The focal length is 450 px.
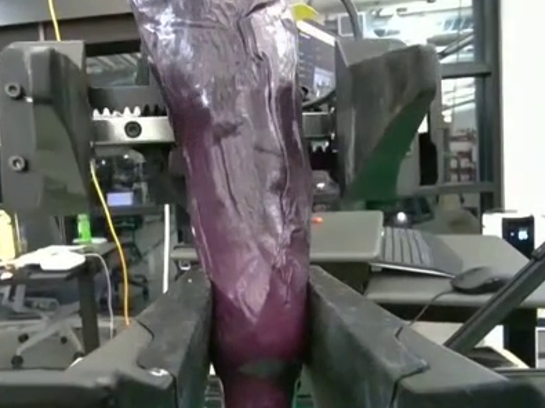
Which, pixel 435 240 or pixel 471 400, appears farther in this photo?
pixel 435 240

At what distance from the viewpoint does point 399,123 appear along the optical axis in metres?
0.128

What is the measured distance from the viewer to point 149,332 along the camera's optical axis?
69mm

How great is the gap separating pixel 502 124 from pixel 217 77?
3.512 meters

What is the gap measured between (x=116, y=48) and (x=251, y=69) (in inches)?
123.14

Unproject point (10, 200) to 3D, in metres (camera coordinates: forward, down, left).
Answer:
(0.138, -0.001, 0.086)

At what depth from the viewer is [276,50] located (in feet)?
0.292

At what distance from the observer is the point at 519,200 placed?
3122 millimetres

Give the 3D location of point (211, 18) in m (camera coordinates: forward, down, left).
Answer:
(0.088, -0.037, 0.012)

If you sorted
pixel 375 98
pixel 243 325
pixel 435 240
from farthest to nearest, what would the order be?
pixel 435 240 → pixel 375 98 → pixel 243 325

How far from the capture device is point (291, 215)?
91 millimetres

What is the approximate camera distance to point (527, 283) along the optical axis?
599 mm

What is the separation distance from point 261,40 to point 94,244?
233.6 centimetres

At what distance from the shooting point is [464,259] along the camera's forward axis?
97.7 centimetres

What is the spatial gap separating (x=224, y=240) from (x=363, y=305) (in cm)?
2.9

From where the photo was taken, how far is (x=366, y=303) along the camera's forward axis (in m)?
0.083

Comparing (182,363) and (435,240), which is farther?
(435,240)

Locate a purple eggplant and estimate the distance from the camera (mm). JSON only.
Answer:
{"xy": [221, 133], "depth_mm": 88}
